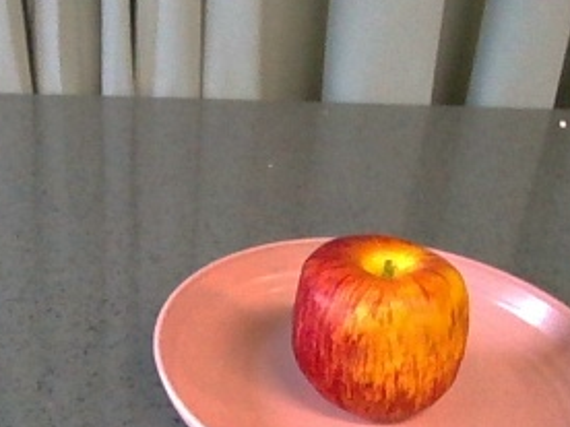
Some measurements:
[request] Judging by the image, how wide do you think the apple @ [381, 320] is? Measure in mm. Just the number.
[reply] 66
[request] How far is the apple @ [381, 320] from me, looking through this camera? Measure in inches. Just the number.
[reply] 12.0
